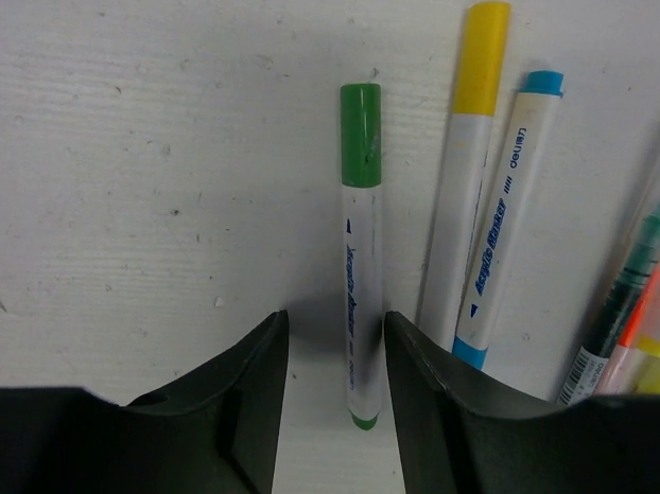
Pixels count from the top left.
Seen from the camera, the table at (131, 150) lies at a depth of 5.2 inches.
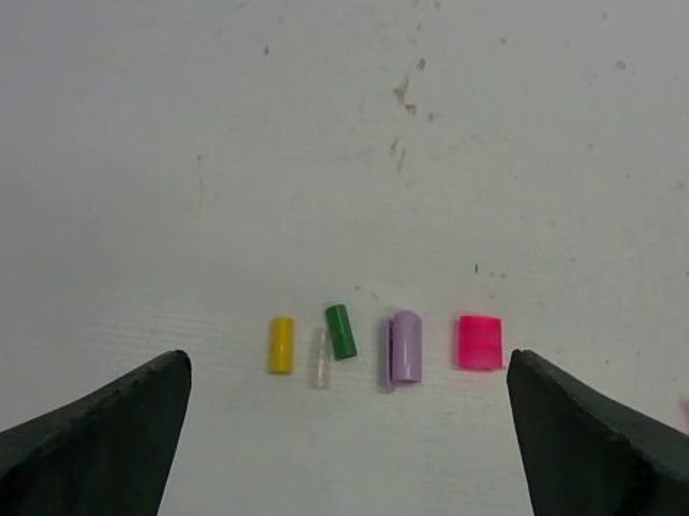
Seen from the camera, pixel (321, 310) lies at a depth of 13.0 inches.
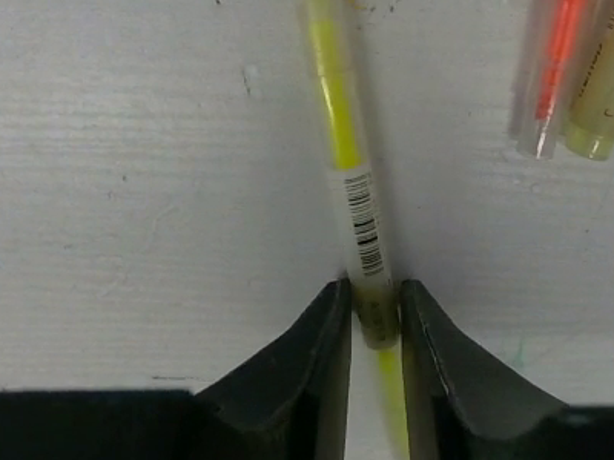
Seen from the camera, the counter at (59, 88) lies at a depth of 5.3 inches.
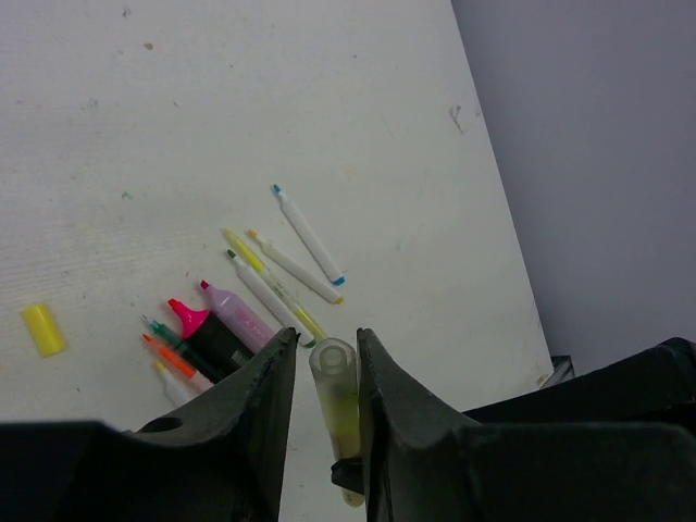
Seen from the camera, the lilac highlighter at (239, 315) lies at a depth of 12.9 inches.
